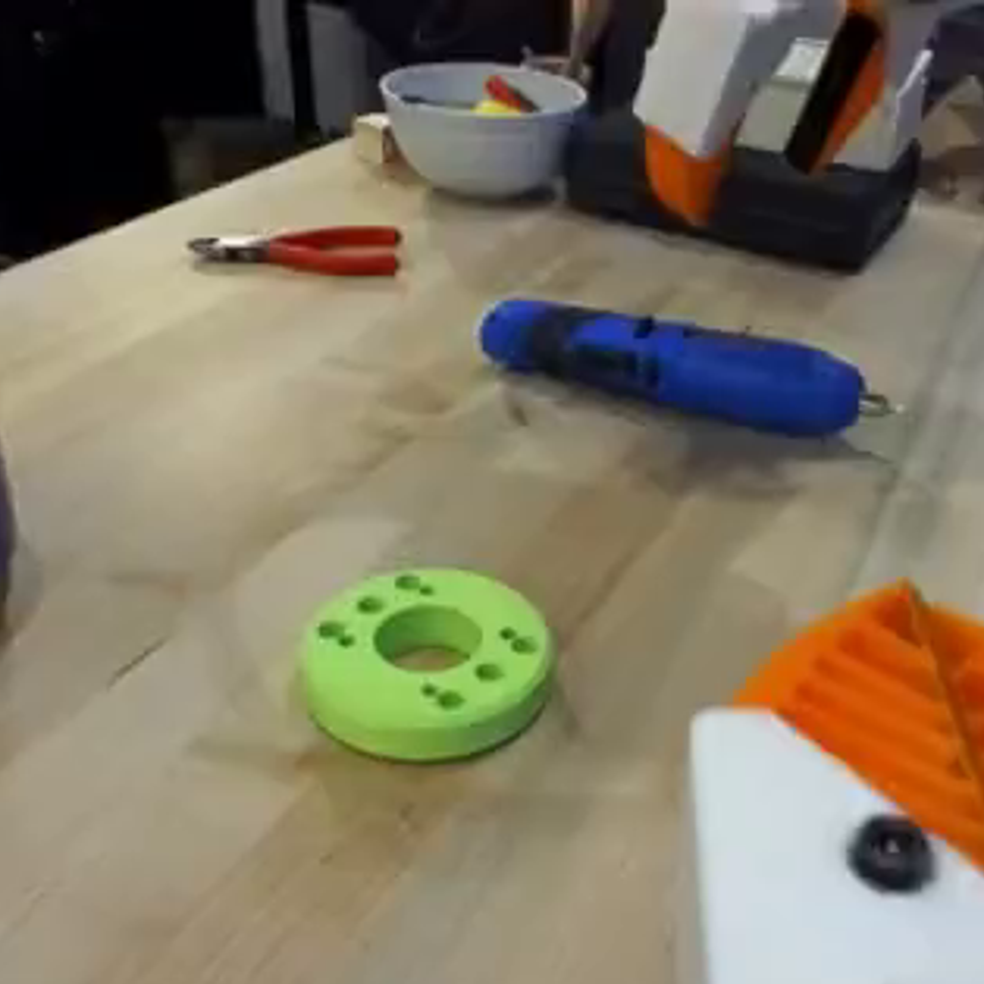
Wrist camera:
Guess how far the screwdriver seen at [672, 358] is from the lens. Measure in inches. Estimated at 22.9 inches.
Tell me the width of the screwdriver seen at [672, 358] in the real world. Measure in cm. About 4.3 centimetres.
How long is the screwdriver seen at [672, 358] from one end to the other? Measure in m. My estimate is 0.208 metres.
